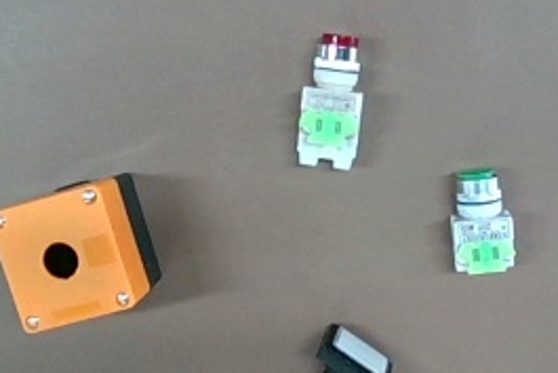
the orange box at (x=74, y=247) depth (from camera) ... 480 mm
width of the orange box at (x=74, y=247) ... 89 mm
